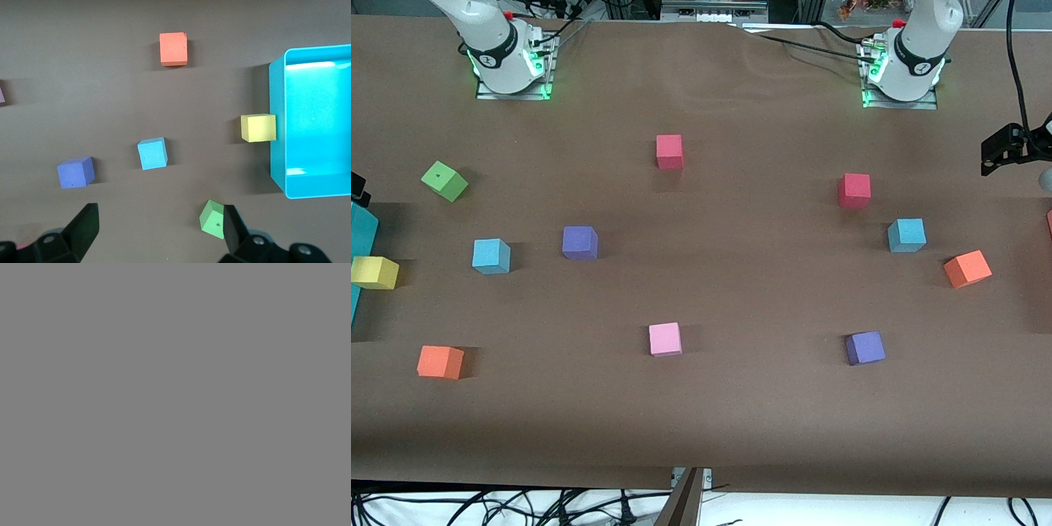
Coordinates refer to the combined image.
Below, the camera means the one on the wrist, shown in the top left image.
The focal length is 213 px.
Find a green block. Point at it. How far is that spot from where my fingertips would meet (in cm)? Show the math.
Where the fingertips would meet: at (162, 209), depth ≈ 16.4 cm
Green block: at (213, 219), depth ≈ 52.1 cm
Forward = object depth − fingertip depth = 52.1 − 16.4 = 35.7 cm
Right of the fingertips ≈ 10.0 cm
Down from the fingertips ≈ 15.6 cm
Total distance = √(forward² + right² + down²) = √(35.7² + 10.0² + 15.6²) = 40.2 cm
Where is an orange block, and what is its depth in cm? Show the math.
Pixel: (174, 49)
Edge pixels: (160, 50), (187, 49)
Size in the image = √((187 − 160)² + (50 − 49)²) = 27 px
Actual size ≈ 6.0 cm
Distance from the camera = focal length × actual size ÷ size in the image = 213 × 6.0 ÷ 27 = 47.3 cm
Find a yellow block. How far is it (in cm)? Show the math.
Pixel: (257, 127)
Edge pixels: (240, 129), (276, 126)
Size in the image = √((276 − 240)² + (129 − 126)²) = 36 px
Actual size ≈ 8.3 cm
Distance from the camera = focal length × actual size ÷ size in the image = 213 × 8.3 ÷ 36 = 49.1 cm
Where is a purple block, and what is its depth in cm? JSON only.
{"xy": [75, 172], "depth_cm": 50.8}
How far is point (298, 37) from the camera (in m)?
0.511
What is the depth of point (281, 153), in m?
0.479
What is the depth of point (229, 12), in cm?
50.4
